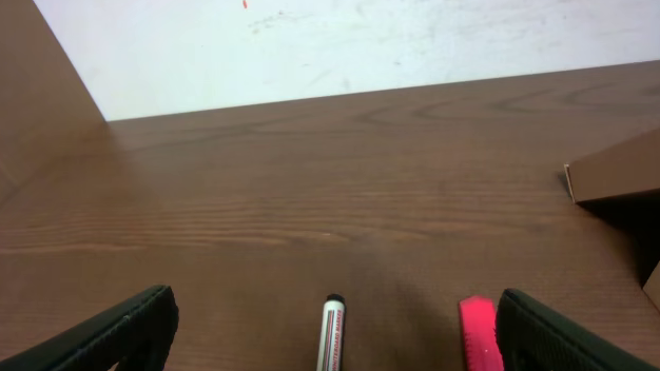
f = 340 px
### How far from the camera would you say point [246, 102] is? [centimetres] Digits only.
62.6

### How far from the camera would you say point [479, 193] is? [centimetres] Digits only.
35.0

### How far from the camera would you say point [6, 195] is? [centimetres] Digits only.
50.1

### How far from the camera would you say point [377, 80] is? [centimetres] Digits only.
57.4

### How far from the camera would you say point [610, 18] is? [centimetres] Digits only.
48.4

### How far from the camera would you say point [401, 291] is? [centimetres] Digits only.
27.5

